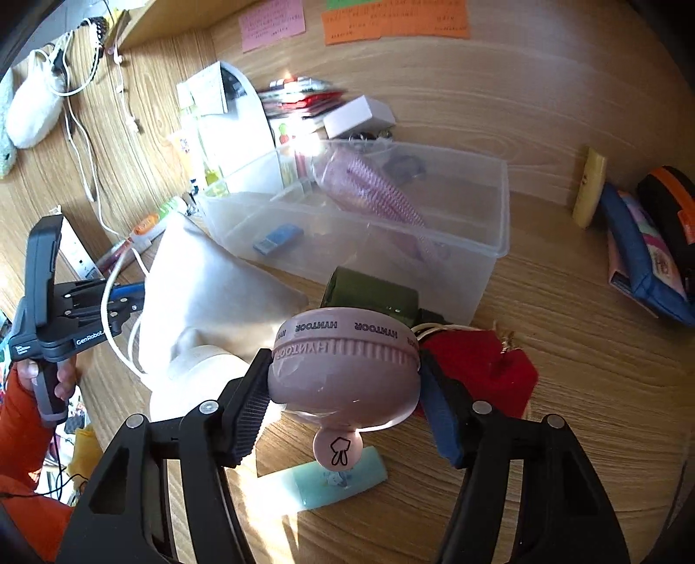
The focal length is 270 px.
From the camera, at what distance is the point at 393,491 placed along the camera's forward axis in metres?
0.108

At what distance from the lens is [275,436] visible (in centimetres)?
13.7

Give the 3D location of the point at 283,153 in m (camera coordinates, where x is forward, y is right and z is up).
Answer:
(0.298, -0.074, 0.168)

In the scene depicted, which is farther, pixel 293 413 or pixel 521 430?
pixel 293 413

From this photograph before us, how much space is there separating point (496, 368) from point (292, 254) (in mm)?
167

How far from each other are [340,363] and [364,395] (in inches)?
0.50

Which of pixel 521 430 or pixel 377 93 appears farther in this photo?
pixel 377 93

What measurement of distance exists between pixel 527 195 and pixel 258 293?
0.364m

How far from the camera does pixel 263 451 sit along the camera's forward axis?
13.0 centimetres

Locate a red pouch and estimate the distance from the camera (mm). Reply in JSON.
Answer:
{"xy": [491, 369], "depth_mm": 121}

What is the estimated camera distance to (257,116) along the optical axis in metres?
0.283

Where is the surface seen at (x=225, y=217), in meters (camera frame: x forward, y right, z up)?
(0.216, -0.104, 0.064)

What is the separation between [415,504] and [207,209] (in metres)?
0.274

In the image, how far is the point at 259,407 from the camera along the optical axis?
8.6 cm

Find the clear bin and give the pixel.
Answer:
(495, 208)

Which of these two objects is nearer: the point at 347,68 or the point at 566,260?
the point at 566,260

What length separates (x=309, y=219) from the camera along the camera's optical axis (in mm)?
167

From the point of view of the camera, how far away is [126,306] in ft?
0.601

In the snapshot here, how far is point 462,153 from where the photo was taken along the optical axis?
0.218 metres
